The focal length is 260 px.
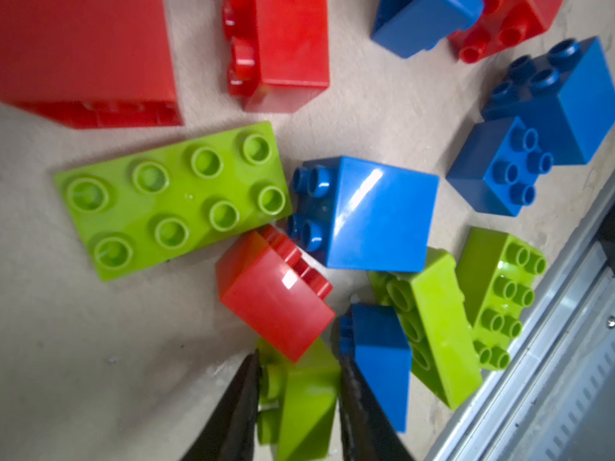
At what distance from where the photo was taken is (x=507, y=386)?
0.585ft

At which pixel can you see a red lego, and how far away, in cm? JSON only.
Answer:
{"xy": [273, 303], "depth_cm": 7.2}

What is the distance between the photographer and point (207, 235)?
82 millimetres

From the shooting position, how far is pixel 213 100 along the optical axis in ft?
0.281

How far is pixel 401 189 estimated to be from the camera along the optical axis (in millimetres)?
82

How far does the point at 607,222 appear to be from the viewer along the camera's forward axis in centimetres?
18.0

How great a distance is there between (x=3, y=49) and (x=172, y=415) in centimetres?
11.0

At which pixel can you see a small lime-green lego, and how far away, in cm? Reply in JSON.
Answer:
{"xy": [299, 399], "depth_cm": 7.7}

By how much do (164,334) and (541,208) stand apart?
209 mm

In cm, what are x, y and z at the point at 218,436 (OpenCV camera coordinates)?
(-2.1, 4.5, 6.0)

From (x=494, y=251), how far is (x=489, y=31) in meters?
0.089

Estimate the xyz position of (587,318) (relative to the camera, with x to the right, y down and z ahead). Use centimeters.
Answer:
(20.8, 6.1, 19.6)

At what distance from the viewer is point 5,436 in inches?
3.19

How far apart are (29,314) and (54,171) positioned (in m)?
0.042

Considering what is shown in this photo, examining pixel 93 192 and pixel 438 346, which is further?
pixel 438 346

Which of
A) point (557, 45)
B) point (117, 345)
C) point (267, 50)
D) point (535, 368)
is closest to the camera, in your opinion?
point (267, 50)

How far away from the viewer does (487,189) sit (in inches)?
4.51

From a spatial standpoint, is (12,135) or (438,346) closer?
(12,135)

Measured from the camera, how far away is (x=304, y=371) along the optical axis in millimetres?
77
